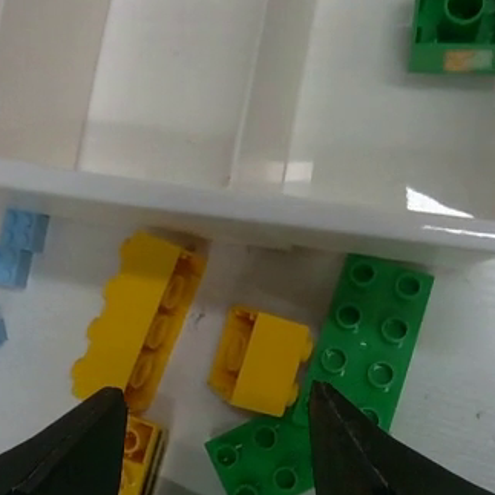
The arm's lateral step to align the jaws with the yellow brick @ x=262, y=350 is 1.4 centimetres right.
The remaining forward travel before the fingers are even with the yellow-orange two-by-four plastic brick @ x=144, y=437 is 3.0 centimetres.
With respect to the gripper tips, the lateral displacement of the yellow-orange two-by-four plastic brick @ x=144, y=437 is 2.9 centimetres left.
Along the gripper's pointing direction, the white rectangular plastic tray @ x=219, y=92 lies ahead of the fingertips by 14.0 centimetres.
